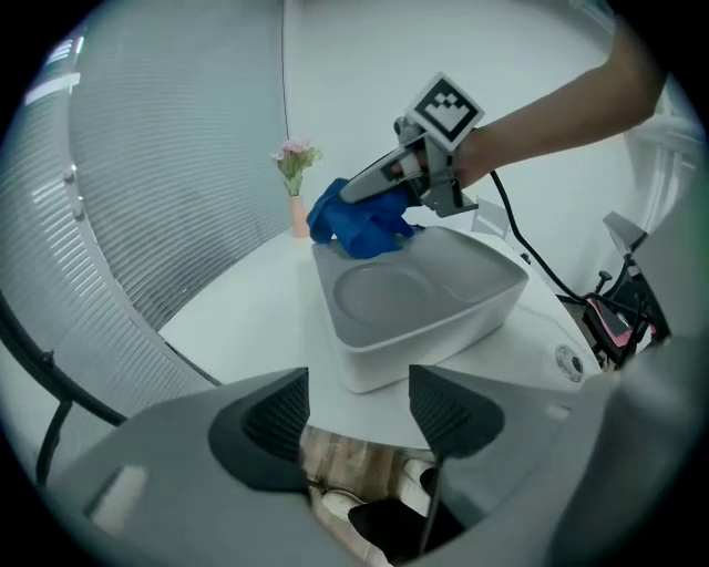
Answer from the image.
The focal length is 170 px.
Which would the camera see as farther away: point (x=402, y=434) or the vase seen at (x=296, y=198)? The vase seen at (x=296, y=198) sits farther back.
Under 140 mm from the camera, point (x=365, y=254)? nope
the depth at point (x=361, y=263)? 199 mm, roughly.
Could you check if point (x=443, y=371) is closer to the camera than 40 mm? nope
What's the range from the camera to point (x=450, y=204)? Close to 192 mm.
